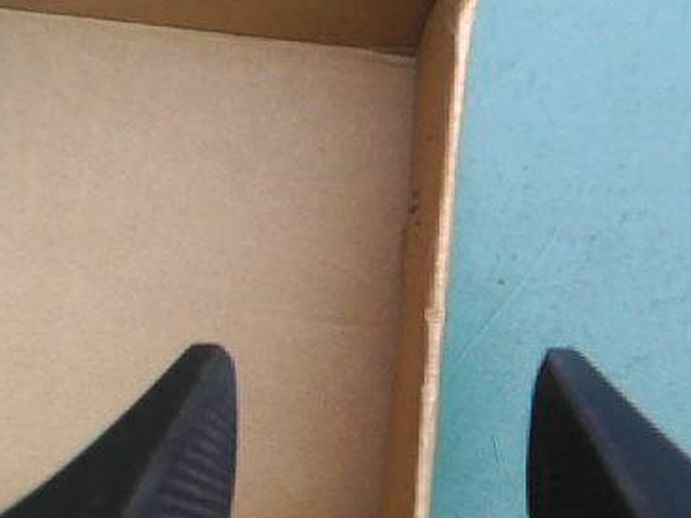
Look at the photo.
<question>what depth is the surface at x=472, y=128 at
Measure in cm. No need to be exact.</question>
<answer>32</answer>
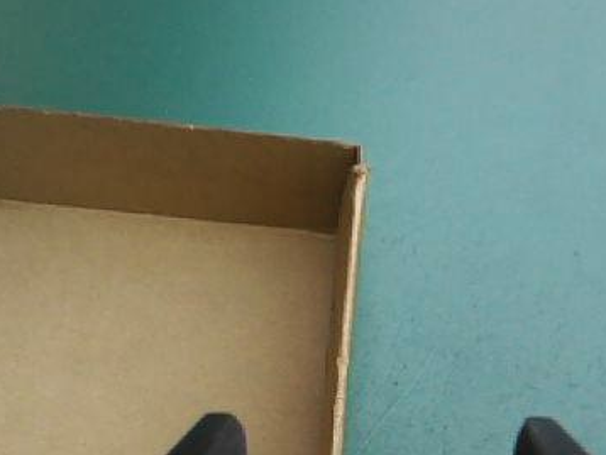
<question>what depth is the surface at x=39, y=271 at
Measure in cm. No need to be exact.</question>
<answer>42</answer>
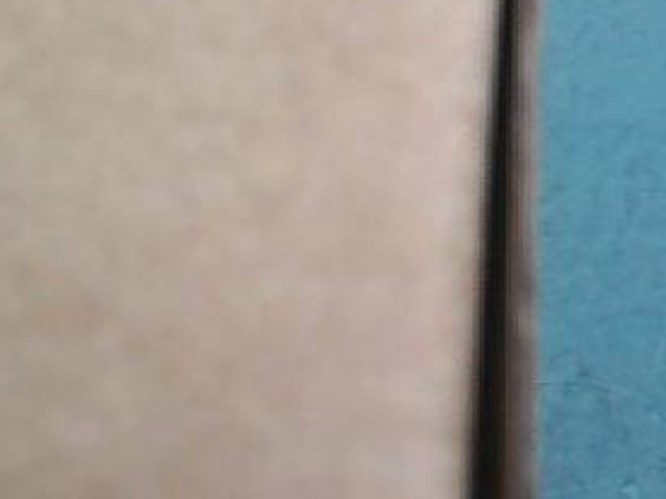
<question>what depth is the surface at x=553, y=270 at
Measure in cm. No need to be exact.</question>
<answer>26</answer>
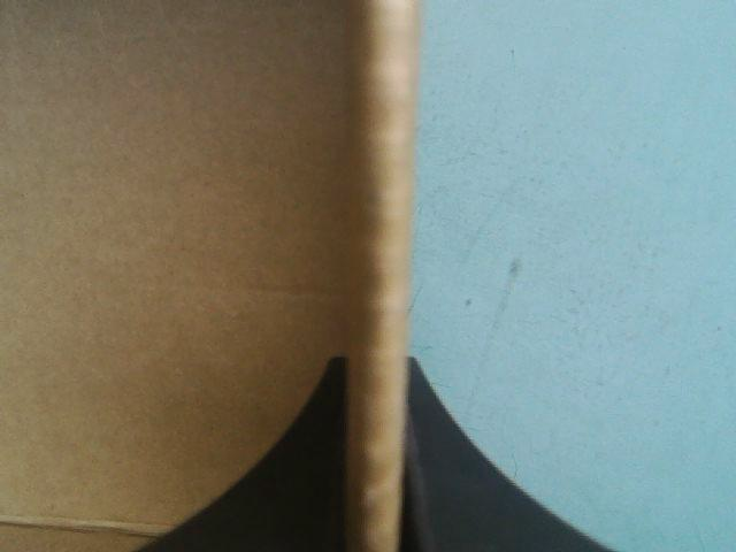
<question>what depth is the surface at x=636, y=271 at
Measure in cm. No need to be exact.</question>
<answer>36</answer>
